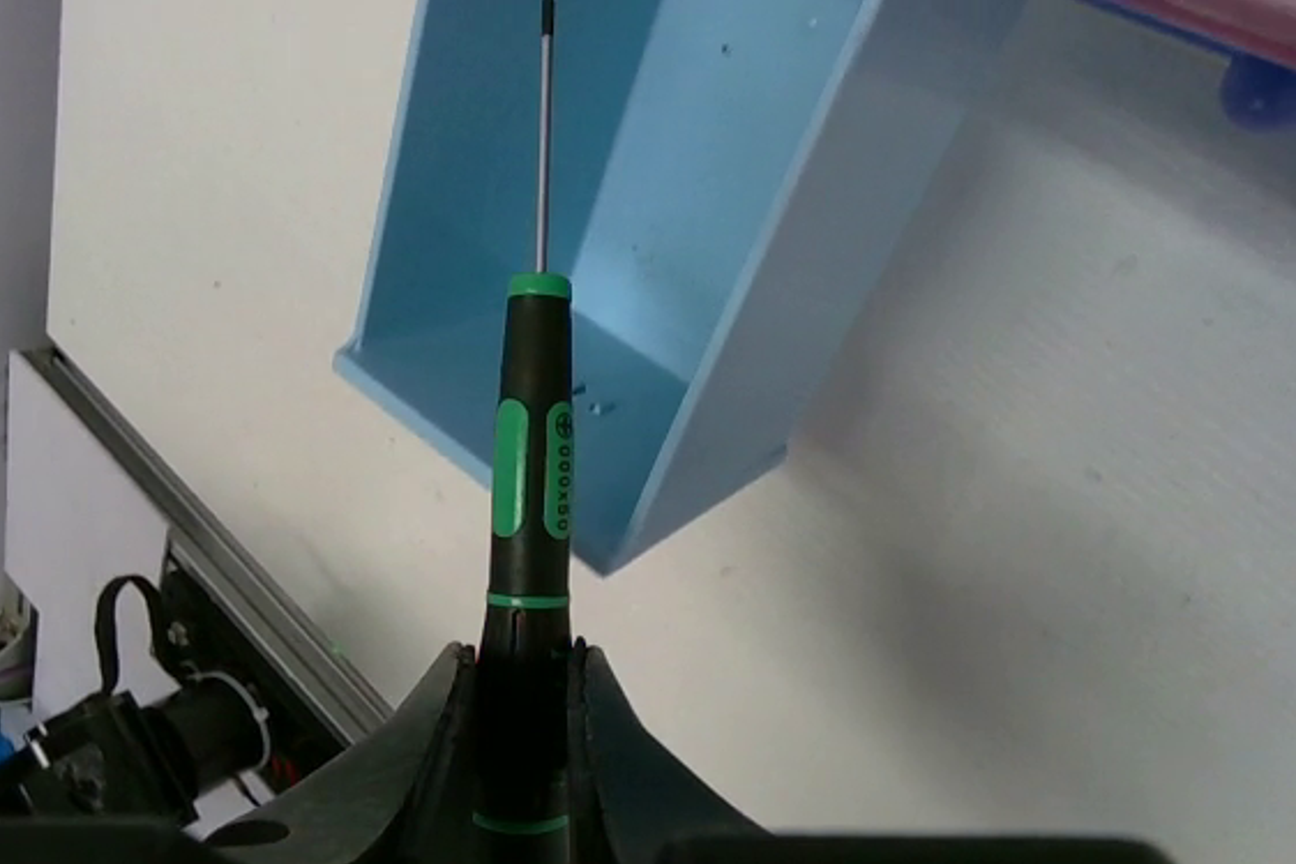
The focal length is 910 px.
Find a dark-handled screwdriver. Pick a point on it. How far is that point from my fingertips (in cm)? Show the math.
Where the fingertips would meet: pixel (529, 662), depth ≈ 14.9 cm
Dark-handled screwdriver: pixel (517, 860), depth ≈ 13.6 cm
Forward = object depth − fingertip depth = 13.6 − 14.9 = -1.3 cm
Right of the fingertips ≈ -0.1 cm
Down from the fingertips ≈ 2.9 cm
Distance = √(forward² + right² + down²) = √((-1.3)² + (-0.1)² + 2.9²) = 3.2 cm
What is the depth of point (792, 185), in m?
0.120
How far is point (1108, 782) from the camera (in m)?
0.267
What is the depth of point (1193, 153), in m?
0.210
